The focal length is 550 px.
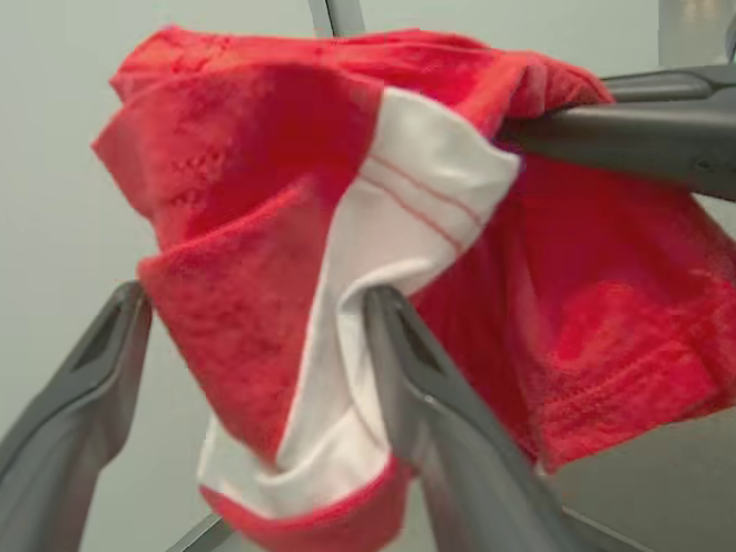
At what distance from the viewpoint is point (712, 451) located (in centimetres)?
45.0

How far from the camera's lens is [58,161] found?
1.420 feet

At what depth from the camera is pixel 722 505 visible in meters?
0.465

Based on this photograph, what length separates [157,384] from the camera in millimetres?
561

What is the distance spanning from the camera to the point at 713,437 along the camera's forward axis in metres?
0.445

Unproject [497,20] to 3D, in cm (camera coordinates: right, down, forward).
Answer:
(18.6, -37.5, 85.3)

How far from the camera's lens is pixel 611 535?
560mm

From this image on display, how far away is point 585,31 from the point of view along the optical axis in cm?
103.2

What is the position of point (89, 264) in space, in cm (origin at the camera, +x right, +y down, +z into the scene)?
(-25.8, -1.1, 47.5)

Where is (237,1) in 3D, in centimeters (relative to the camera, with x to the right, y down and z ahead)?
(-12.9, -28.0, 53.8)

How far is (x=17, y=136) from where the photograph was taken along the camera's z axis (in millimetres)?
402

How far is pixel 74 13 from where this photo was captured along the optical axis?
416 millimetres
